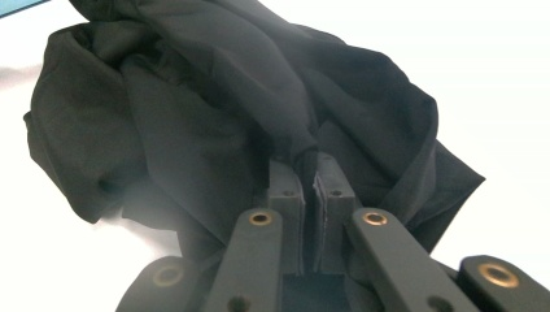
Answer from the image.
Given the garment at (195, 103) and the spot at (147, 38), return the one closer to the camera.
Out of the garment at (195, 103) and the spot at (147, 38), closest to the camera is the garment at (195, 103).
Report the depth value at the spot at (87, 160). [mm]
The depth of the spot at (87, 160) is 122 millimeters.
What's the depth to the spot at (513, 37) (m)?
The camera is separated from the spot at (513, 37) by 0.217 meters.
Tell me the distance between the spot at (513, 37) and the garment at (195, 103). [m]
The actual distance between the spot at (513, 37) and the garment at (195, 103) is close to 0.246 meters.
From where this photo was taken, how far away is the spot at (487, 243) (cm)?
The depth of the spot at (487, 243) is 12.9 centimeters.
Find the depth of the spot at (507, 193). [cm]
From where the picture was taken, the spot at (507, 193) is about 14.3 centimeters away.
